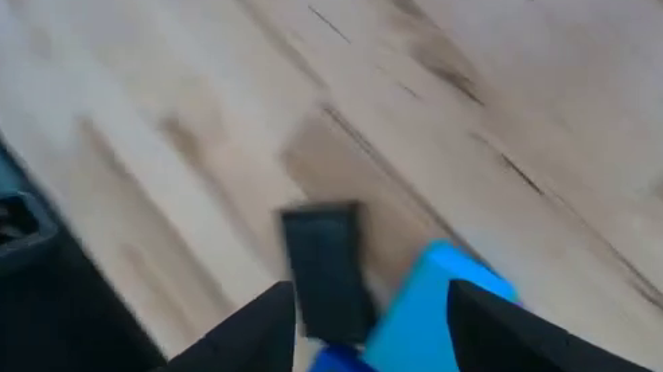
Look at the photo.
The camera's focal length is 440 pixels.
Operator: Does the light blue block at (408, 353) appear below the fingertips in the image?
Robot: Yes.
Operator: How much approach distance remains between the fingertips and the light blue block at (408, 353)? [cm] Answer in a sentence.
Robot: Along the tool axis, the light blue block at (408, 353) sits beyond the tool tip by 4.8 cm.
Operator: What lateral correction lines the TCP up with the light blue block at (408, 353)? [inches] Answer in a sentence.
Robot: The off-center distance of the light blue block at (408, 353) from the gripper centerline is 0.7 in to the right.
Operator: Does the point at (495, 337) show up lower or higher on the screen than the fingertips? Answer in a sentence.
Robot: In the photo, the point at (495, 337) appears lower than the fingertips.
